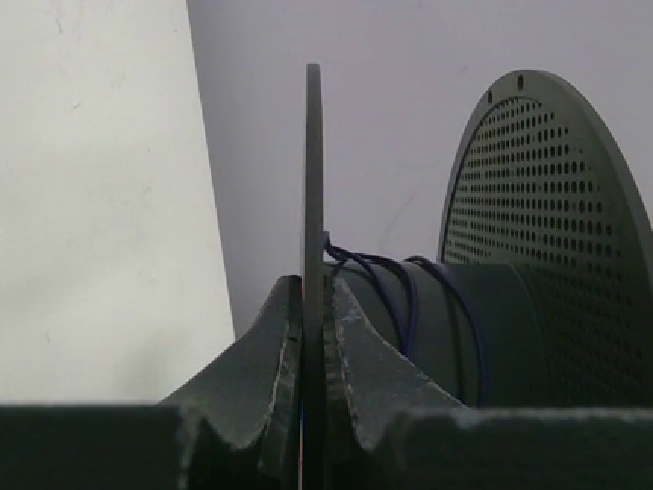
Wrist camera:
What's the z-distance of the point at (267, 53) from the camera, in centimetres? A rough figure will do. Its depth is about 83 centimetres.
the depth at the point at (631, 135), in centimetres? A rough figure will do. I'd say 76 centimetres.
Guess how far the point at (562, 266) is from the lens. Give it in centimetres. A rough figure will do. Looks like 16 centimetres.
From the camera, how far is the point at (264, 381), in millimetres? Roughly 86 millimetres from the viewpoint.
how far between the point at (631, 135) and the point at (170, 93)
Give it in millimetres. About 539 millimetres apart.
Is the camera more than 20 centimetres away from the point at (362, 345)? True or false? false
